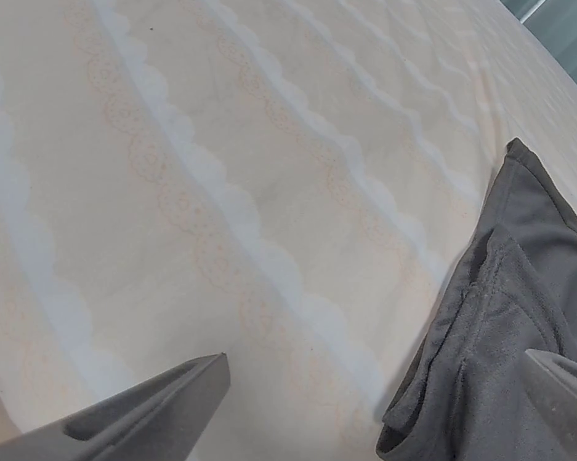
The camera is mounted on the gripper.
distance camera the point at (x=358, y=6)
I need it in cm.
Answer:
28.9 cm from the camera.
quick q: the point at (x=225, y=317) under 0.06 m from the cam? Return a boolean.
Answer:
false
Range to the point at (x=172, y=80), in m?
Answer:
Looks like 0.162 m.
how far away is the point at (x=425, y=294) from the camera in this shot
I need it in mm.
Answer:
Depth: 158 mm.
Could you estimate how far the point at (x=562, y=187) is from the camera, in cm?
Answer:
It's 28.4 cm away.
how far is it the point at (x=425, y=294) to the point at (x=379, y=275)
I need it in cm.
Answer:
They're about 3.0 cm apart.
